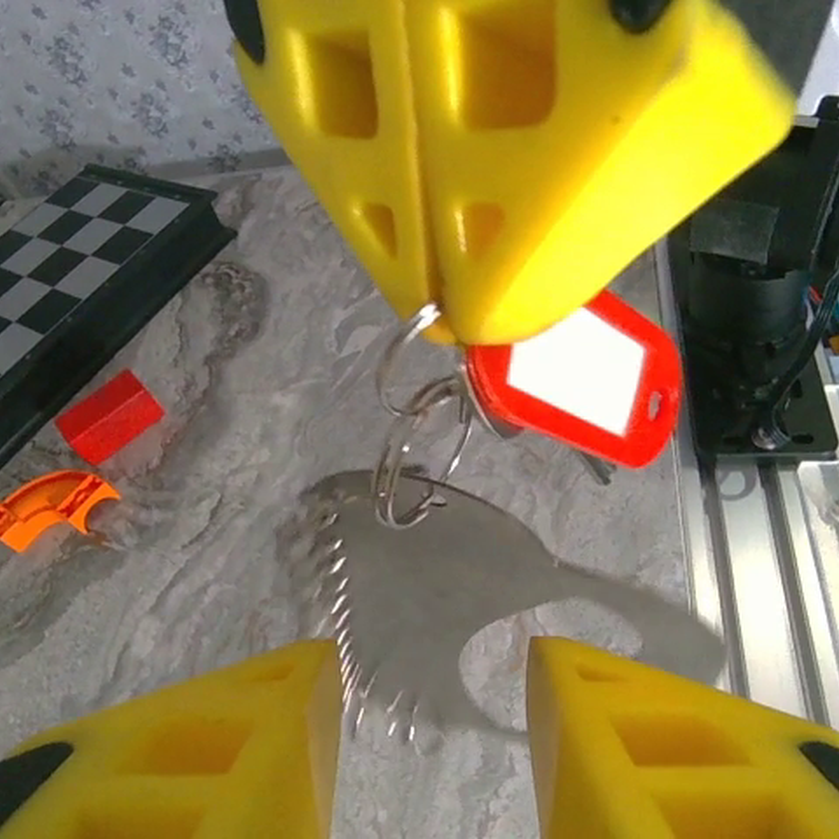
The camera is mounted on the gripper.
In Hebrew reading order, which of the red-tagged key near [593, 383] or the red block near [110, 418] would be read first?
The red-tagged key.
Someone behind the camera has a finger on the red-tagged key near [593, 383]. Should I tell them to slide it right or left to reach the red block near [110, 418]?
Left.
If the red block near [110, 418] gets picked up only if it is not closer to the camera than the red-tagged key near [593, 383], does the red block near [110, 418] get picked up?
Yes.
